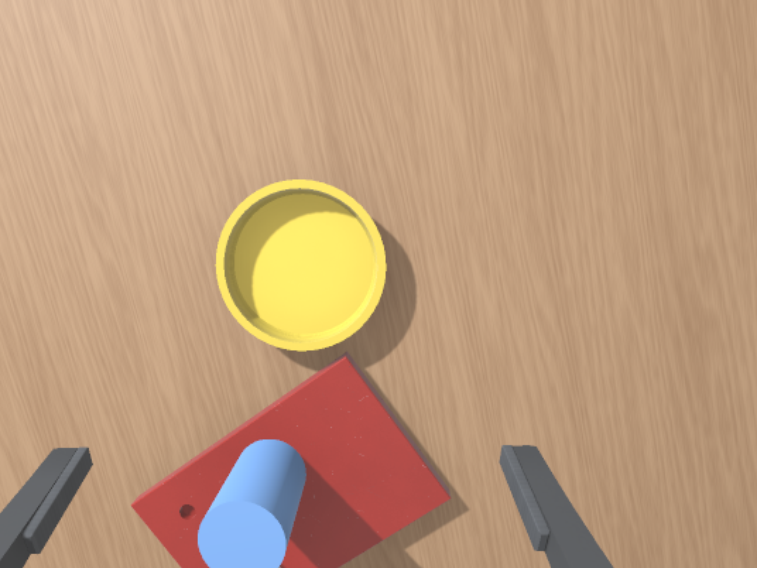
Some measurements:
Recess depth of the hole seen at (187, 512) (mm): 3
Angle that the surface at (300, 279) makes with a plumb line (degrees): 90
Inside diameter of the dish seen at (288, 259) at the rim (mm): 62
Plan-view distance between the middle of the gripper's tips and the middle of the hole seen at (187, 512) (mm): 99
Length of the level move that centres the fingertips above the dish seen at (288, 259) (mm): 38
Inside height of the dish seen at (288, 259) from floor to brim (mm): 9
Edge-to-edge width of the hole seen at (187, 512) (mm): 8
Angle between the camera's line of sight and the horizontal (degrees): 83
